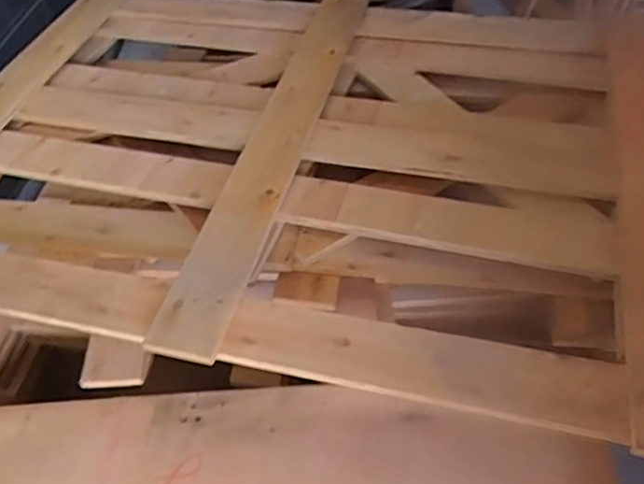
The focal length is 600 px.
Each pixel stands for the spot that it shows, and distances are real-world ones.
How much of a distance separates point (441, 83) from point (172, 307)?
0.630 metres

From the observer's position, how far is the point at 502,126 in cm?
92.1

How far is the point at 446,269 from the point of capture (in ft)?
2.488

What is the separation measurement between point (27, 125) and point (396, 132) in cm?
58.5

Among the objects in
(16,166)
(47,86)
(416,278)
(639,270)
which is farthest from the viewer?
(47,86)

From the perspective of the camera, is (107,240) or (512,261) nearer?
(512,261)

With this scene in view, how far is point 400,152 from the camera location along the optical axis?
85.5 cm

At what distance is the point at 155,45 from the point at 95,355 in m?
0.656

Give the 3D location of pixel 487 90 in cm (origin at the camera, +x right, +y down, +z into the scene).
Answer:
(27.5, -25.2, 102.8)

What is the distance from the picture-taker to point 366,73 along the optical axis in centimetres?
106.5

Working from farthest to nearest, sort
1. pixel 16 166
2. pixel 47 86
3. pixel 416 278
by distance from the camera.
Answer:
pixel 47 86 → pixel 16 166 → pixel 416 278

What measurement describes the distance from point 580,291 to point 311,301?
0.325 meters

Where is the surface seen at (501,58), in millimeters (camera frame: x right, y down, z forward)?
(305, -312, 1054)

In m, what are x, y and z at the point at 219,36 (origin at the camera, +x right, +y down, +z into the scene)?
(-0.200, -0.397, 1.181)

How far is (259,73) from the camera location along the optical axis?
1052 millimetres

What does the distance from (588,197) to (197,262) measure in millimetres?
510

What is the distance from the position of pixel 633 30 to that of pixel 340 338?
77.2 centimetres

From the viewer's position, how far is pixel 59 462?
772 millimetres

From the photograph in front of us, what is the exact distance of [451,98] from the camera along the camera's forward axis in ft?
3.378

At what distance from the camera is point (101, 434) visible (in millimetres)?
786

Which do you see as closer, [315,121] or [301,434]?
[301,434]

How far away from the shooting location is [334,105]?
0.959 meters

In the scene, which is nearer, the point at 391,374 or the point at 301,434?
the point at 391,374
